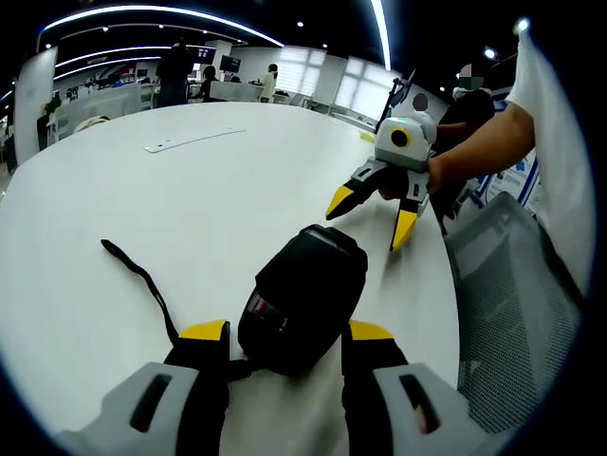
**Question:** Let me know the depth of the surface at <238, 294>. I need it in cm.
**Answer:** I'd estimate 14.8 cm.

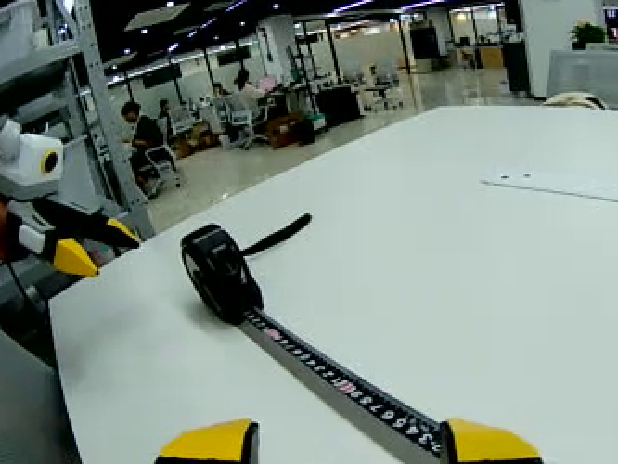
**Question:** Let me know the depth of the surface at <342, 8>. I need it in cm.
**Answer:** I'd estimate 545.9 cm.

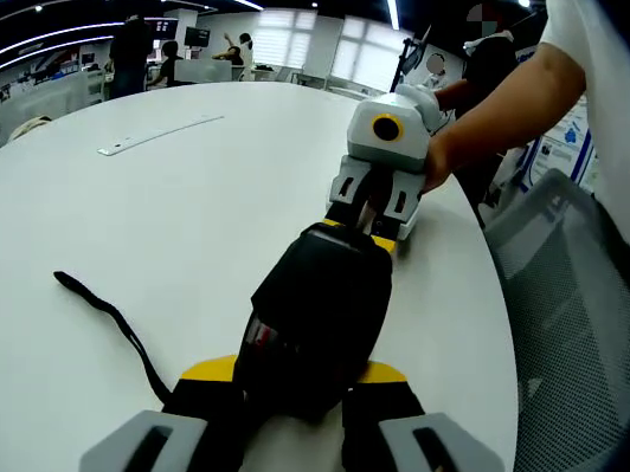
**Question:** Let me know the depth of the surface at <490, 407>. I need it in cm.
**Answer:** I'd estimate 12.2 cm.

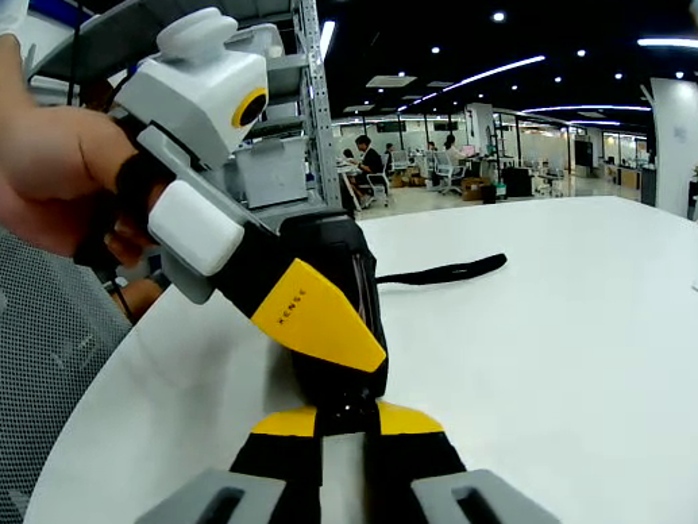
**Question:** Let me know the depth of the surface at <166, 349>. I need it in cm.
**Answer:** I'd estimate 18.7 cm.

